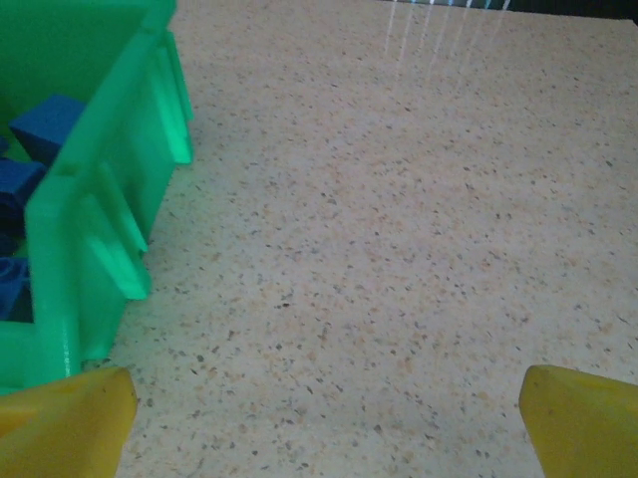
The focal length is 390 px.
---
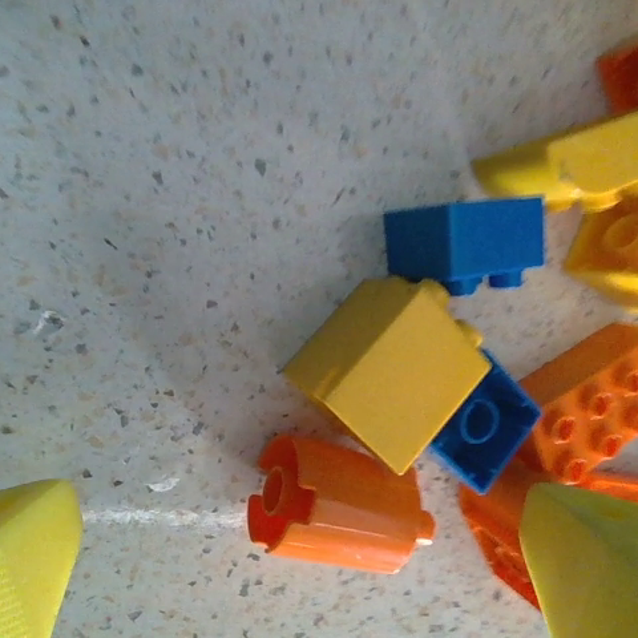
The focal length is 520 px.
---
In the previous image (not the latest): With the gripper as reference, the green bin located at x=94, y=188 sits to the left.
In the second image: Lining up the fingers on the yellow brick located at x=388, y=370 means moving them 0.02 m right and 0.00 m up.
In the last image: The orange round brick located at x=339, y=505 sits 0.04 m from the gripper's fingertips.
